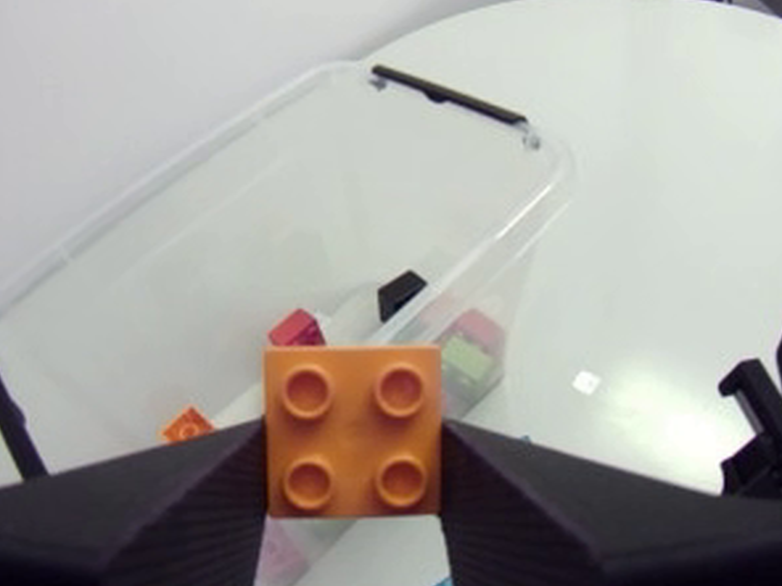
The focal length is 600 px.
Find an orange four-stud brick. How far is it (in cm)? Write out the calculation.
Location: (355, 431)
Edge pixels: (352, 347), (352, 518)
Span in the image = 518 − 347 = 171 px
True span ≈ 3.2 cm
Depth = focal length × true span / span in the image = 600 × 3.2 / 171 = 11.2 cm
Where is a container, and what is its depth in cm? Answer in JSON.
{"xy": [326, 149], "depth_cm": 39.0}
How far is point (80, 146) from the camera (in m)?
0.539
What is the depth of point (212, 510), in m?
0.071
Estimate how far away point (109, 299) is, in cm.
32.6
